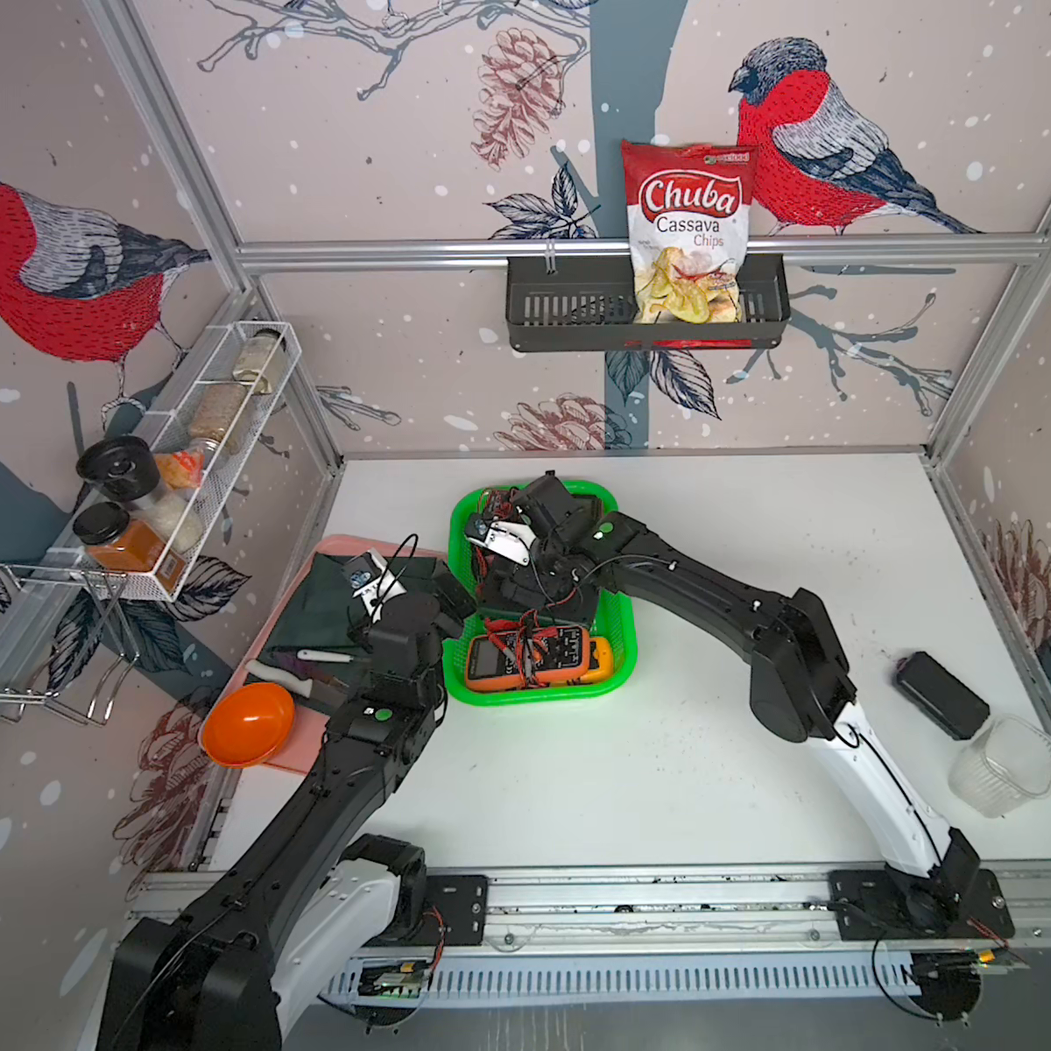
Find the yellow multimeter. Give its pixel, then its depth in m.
(600, 669), 0.896 m
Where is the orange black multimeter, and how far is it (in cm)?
(535, 655), 86.4 cm
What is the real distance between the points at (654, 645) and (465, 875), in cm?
39.7
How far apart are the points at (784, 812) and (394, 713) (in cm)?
52.8
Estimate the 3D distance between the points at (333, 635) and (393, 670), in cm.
41.9
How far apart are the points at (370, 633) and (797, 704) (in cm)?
46.8
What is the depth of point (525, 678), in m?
0.84
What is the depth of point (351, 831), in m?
0.53
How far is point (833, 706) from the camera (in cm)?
63.3
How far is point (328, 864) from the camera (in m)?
0.50
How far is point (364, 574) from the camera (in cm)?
69.0
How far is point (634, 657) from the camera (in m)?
0.86
